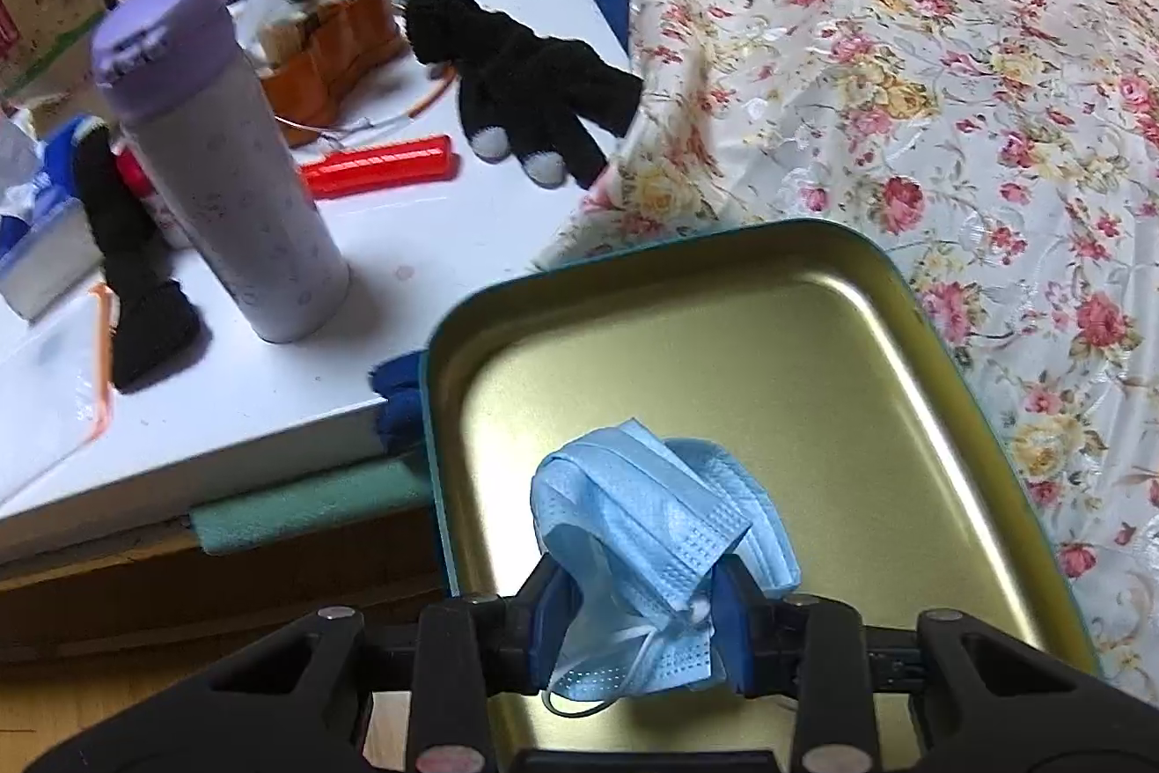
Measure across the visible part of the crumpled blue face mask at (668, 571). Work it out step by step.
True span: about 6.1 cm
Opposite edges: (653, 434), (682, 689)
Apparent span = sqrt((682 - 653)^2 + (689 - 434)^2) = 257 px
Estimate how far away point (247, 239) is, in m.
0.233
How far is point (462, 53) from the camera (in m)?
0.379
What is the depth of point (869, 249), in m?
0.264
